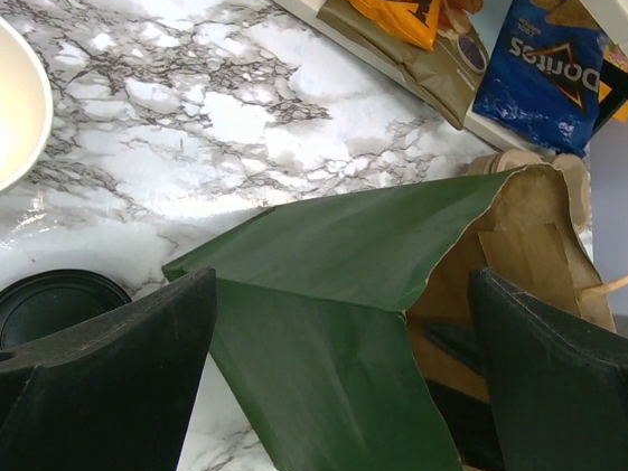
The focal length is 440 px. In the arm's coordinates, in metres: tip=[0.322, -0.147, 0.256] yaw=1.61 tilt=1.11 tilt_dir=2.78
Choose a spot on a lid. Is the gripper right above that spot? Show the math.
Lid: at (48, 302)
Going straight down, the gripper lands at: (160, 269)
Gap right in the picture: about -0.072 m
Gap up in the picture: about -0.020 m
Picture right, in the arm's axes = (cos(yaw), sin(yaw)) = (cos(1.61), sin(1.61)) = (-0.039, 0.999)
Picture up, in the arm's axes = (-sin(yaw), cos(yaw)) = (-0.999, -0.039)
Move = gap right * picture right + gap up * picture up = -0.072 * (-0.039, 0.999) + (-0.020) * (-0.999, -0.039) = (0.023, -0.071) m
Goal = tip + move = (0.322, -0.147) + (0.023, -0.071) = (0.345, -0.218) m
Distance to move = sqrt(0.023^2 + (-0.071)^2) = 0.075 m
Lined up (within 0.02 m)? 0.075 >= 0.02, so no
